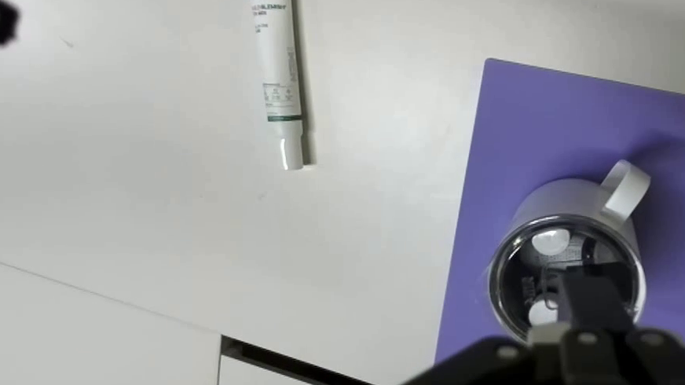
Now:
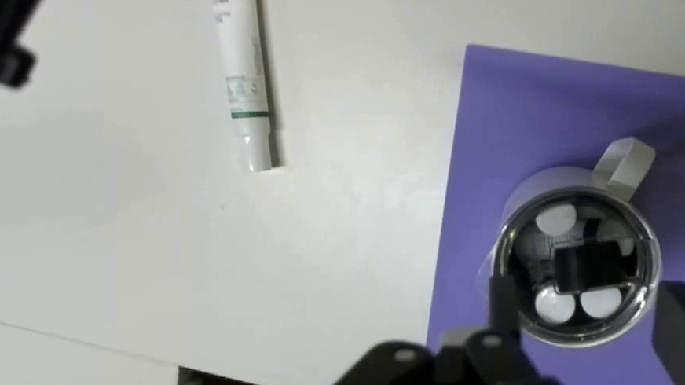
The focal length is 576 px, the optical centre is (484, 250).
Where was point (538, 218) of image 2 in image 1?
[535, 238]
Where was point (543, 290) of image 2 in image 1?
[536, 304]
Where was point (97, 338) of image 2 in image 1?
[153, 306]
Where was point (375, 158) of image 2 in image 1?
[398, 161]
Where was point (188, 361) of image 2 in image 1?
[230, 332]
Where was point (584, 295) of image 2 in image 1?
hidden
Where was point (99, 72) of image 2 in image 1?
[153, 71]
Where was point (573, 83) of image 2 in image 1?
[587, 99]
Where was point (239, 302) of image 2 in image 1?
[274, 283]
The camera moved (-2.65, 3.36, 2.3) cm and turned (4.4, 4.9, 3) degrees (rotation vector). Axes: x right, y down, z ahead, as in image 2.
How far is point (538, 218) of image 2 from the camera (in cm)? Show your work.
In image 1: (535, 238)
Lens distortion: small
Corrected for the turn = (535, 238) rotated by (-4.4, -4.9, -3) degrees = (486, 281)
Disparity in y = 281 - 218 = 63 px
Pixels from centre = 281 - 250 = 31 px
Depth = (focal length · move down - pixels from centre · move ahead) / disparity = (576 · 3.36 - 31 · 2.3) / 63 = (1935.36 - 71.3) / 63 = 1864.06 / 63 = 29.6 cm
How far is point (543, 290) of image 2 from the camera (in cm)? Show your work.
In image 1: (536, 304)
Lens distortion: small
Corrected for the turn = (536, 304) rotated by (-4.4, -4.9, -3) degrees = (491, 347)
Disparity in y = 347 - 290 = 57 px
Pixels from centre = 347 - 250 = 97 px
Depth = (focal length · move down - pixels from centre · move ahead) / disparity = (576 · 3.36 - 97 · 2.3) / 57 = (1935.36 - 223.1) / 57 = 1712.26 / 57 = 30.0 cm
